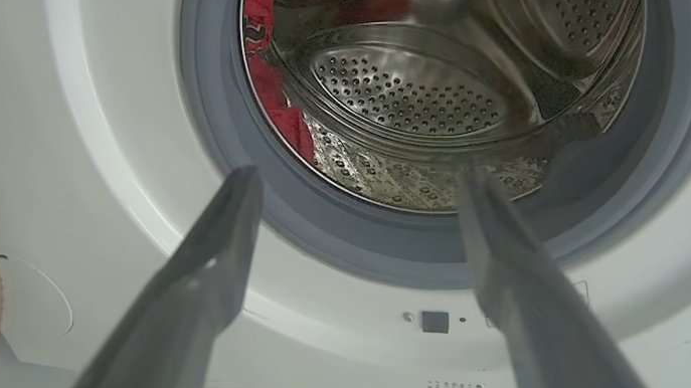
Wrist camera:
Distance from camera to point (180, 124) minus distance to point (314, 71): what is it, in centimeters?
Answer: -37.7
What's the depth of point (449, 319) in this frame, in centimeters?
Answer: 42.5
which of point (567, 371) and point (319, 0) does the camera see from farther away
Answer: point (319, 0)
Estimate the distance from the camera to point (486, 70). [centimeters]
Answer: 69.6
